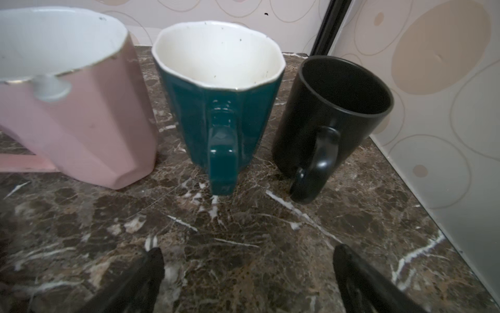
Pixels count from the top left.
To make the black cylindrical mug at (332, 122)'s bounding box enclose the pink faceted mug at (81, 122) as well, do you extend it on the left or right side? left
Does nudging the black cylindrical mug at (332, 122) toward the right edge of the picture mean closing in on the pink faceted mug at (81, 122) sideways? no
